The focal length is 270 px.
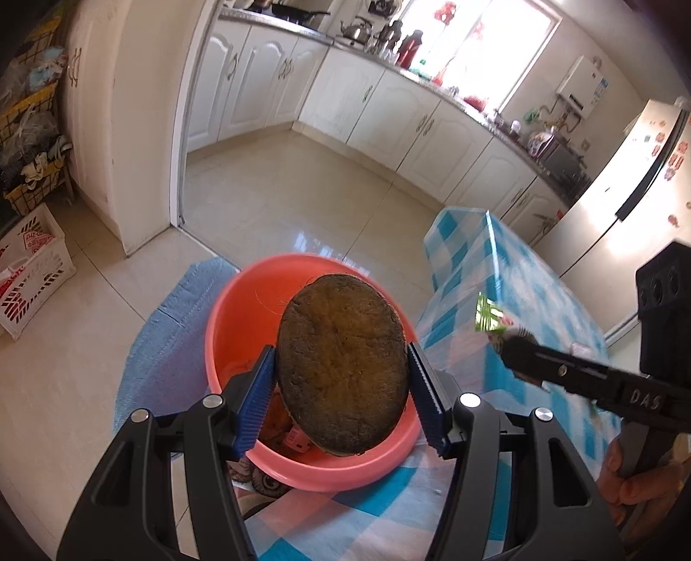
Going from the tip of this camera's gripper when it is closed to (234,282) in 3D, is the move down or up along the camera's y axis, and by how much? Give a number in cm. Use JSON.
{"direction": "up", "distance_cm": 3.4}

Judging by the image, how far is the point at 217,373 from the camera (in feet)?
0.533

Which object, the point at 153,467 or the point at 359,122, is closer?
the point at 153,467

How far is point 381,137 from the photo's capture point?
1.595 meters

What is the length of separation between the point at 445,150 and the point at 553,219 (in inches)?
36.96

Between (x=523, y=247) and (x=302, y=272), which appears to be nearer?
(x=302, y=272)

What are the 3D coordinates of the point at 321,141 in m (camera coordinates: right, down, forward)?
(-0.154, -1.035, 1.752)

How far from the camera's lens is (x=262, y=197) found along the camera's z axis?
1124mm

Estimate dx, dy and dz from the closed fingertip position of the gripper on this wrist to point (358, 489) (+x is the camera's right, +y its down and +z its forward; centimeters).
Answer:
(1.4, 13.5, 3.7)

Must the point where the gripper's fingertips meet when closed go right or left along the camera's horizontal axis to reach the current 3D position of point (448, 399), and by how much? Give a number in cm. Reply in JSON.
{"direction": "right", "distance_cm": 3.4}

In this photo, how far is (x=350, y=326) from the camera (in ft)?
0.367

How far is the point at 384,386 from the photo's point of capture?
0.315 feet

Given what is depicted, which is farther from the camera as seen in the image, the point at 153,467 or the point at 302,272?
the point at 302,272

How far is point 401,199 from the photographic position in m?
1.701

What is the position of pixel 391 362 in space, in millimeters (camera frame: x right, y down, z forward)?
(20, 32, 102)

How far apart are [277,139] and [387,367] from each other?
1.818m

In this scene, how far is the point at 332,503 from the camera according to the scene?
0.512 ft

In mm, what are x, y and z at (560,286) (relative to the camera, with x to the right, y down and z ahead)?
(498, 10, 451)

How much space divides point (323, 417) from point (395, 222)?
1.466 m

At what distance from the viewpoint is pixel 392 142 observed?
158.6 centimetres

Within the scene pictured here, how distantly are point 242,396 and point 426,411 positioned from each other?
6.1 cm

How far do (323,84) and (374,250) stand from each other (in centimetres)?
127.1

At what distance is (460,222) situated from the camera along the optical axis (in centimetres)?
53.2

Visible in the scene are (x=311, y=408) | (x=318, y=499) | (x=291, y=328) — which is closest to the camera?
(x=311, y=408)

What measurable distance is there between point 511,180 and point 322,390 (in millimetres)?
1892

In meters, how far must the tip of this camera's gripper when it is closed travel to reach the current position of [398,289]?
1.021

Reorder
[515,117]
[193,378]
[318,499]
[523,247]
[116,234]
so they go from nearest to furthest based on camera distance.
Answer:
[318,499] → [193,378] → [523,247] → [116,234] → [515,117]
